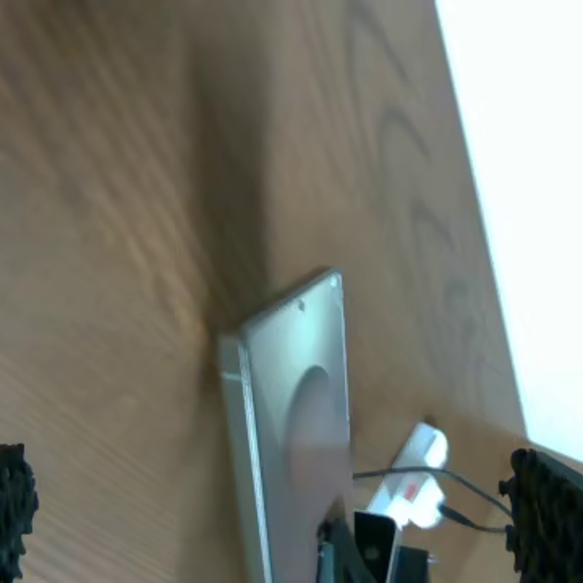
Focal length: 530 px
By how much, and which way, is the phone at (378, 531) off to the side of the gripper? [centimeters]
5.2 to the right
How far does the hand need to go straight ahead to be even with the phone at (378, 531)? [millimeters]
128
